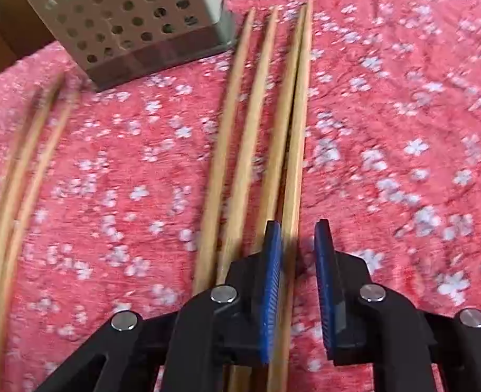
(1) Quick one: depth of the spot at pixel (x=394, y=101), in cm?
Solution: approx. 14.8 centimetres
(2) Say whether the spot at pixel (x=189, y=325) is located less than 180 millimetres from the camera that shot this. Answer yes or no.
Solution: yes
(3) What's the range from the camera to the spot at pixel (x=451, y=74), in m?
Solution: approx. 0.143 metres
